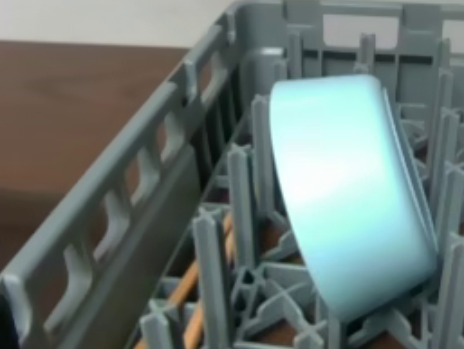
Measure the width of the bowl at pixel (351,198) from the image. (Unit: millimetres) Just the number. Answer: 57
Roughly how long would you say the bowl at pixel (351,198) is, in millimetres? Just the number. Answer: 104
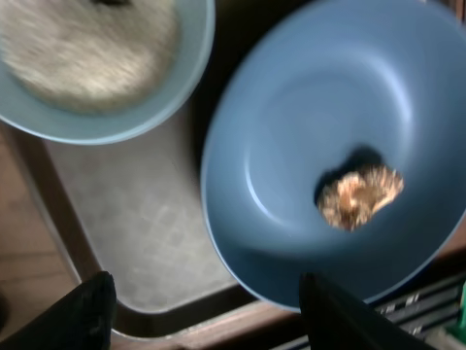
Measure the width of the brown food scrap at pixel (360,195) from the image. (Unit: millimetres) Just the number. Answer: 38
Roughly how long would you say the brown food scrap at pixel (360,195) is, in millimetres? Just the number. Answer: 62
